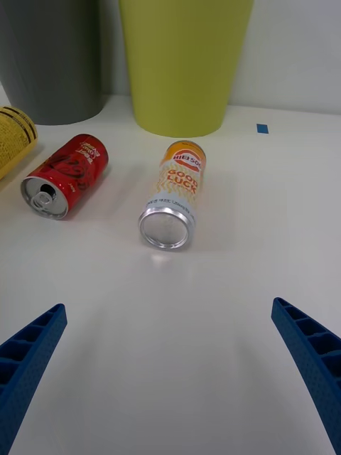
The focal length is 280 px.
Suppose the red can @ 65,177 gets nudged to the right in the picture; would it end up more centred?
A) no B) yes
B
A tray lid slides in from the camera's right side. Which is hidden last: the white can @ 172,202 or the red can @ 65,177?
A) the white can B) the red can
B
